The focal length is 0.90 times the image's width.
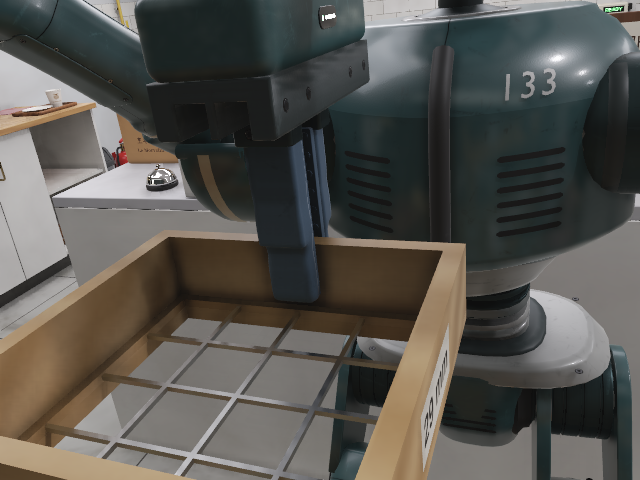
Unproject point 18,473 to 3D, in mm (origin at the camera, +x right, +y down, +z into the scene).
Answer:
(-77, 59, 147)

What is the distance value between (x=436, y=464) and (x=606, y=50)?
1.260 metres

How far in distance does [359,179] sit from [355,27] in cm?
24.8

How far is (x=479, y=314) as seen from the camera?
0.658 m

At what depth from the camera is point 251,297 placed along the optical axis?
282 millimetres

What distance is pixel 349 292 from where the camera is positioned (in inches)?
10.28

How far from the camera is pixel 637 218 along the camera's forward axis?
107.5 cm

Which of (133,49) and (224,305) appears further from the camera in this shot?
(133,49)

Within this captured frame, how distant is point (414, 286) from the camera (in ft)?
0.815

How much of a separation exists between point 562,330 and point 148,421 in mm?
1458

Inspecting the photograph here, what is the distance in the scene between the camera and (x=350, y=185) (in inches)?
20.04

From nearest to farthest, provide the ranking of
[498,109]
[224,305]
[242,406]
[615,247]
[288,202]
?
1. [288,202]
2. [224,305]
3. [498,109]
4. [615,247]
5. [242,406]

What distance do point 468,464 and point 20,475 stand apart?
145.9 cm

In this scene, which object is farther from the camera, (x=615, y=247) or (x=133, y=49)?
(x=615, y=247)

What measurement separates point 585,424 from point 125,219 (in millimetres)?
1191

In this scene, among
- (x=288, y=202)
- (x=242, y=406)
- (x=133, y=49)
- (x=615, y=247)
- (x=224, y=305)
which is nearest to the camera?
(x=288, y=202)

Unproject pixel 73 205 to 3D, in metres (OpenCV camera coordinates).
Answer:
(-0.661, -0.092, 1.548)

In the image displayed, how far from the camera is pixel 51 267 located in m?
3.228

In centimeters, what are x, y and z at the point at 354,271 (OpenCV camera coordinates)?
(1.5, 1.4, 25.6)

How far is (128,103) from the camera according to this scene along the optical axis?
0.491m

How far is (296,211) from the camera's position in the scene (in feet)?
0.777

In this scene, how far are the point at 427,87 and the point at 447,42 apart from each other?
0.040m
